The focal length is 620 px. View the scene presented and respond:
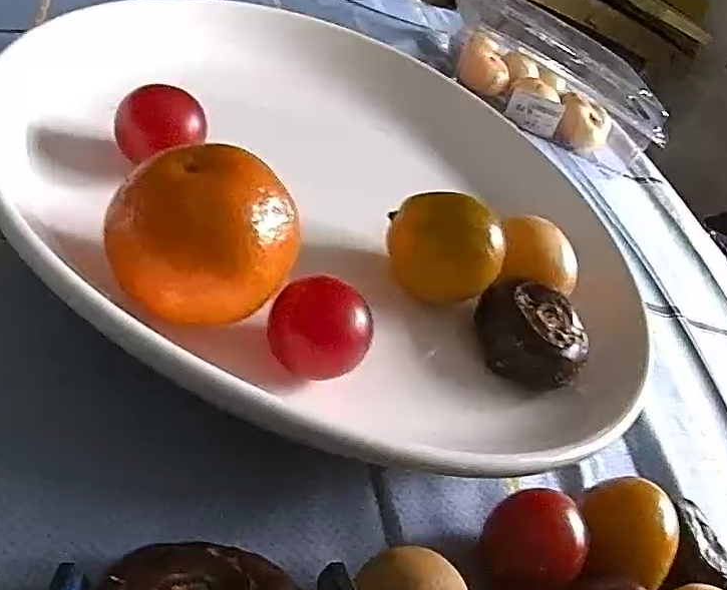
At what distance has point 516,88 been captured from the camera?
415 millimetres

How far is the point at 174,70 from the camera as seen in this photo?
251 millimetres

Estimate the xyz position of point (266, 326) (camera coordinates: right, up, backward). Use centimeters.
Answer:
(-2.6, -0.8, -16.5)

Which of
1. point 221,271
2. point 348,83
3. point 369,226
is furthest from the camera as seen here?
point 348,83

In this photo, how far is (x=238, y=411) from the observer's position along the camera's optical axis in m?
0.12

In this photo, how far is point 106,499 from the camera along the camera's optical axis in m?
0.12

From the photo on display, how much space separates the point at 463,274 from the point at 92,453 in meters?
0.12

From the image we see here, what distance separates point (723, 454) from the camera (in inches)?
10.66

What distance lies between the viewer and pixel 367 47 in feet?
1.01

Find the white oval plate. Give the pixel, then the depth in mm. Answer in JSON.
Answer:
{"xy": [54, 72], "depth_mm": 194}

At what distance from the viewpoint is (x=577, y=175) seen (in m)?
0.42

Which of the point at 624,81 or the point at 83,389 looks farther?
the point at 624,81

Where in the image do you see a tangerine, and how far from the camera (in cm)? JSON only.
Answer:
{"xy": [201, 232], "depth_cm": 13.2}

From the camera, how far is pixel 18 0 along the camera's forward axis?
28.8cm

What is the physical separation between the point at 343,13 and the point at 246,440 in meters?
0.40

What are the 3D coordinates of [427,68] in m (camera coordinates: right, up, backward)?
(0.039, 0.120, -0.313)

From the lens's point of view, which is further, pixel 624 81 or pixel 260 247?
pixel 624 81

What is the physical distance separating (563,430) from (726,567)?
0.09 meters

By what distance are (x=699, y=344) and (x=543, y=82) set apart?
21.4cm
